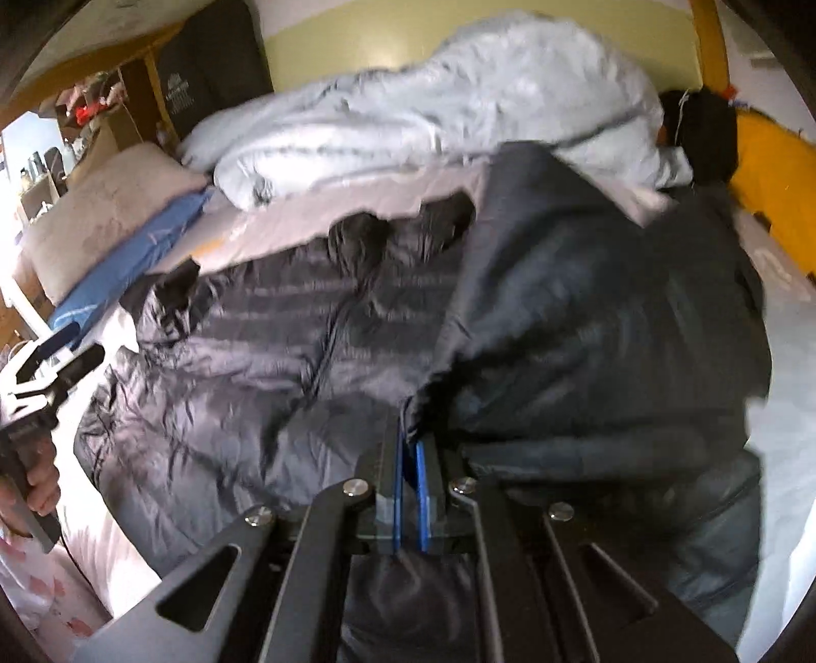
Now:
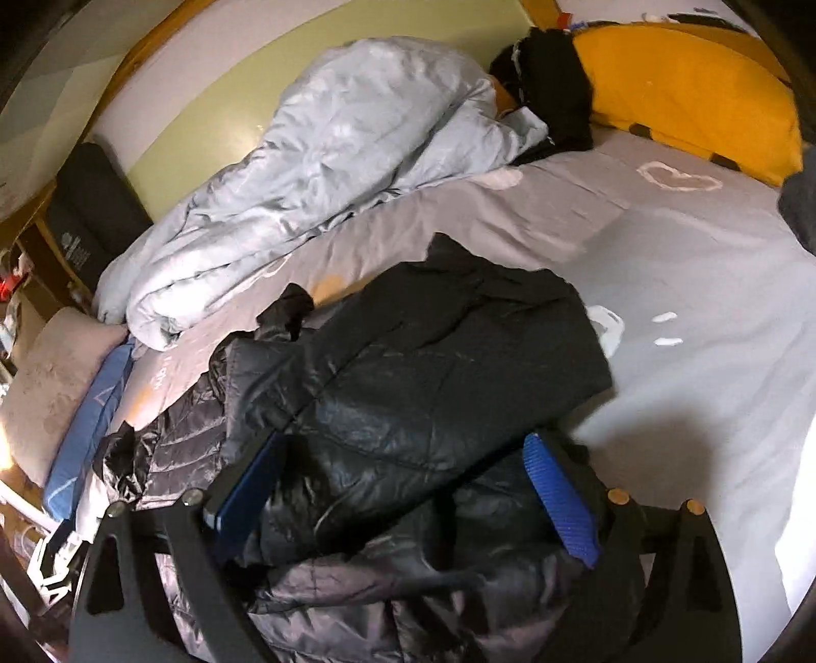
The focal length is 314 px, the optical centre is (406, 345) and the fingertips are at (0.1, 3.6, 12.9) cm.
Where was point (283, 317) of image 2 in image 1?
[451, 215]
